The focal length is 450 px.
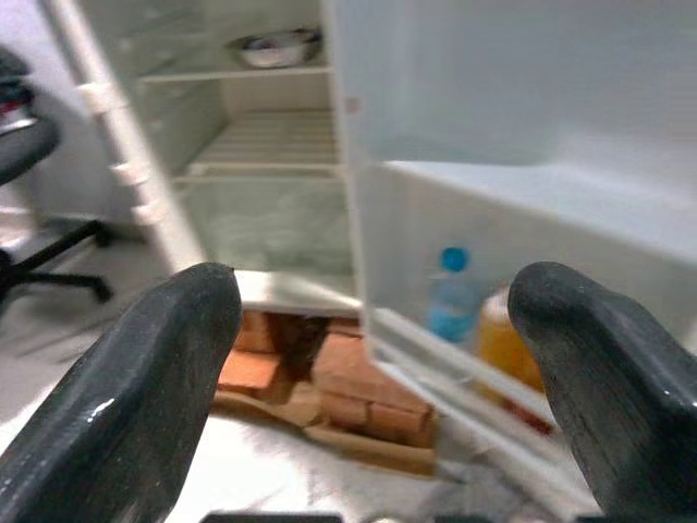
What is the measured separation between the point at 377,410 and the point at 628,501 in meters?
0.77

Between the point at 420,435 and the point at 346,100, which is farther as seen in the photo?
the point at 420,435

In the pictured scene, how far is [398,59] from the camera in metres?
0.45

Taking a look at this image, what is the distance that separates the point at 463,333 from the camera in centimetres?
54.3

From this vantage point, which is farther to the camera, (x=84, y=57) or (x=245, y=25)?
(x=245, y=25)

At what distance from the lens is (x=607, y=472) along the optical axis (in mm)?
72

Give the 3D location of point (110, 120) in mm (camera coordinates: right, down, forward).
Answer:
(-367, -217, 682)

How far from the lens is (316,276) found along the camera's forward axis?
34.88 inches

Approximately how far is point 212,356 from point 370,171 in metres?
0.42

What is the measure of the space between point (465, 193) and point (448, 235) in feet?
0.41

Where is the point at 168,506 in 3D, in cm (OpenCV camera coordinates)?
(-2.9, 3.9, 7.1)

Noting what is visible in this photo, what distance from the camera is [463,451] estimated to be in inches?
32.74

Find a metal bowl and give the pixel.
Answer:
[269,46]

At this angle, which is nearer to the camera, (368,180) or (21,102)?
(368,180)

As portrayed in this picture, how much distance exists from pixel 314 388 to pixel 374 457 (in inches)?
7.73

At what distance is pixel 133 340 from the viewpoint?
65 millimetres

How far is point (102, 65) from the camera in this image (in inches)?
25.92

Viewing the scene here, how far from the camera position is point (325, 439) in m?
0.84
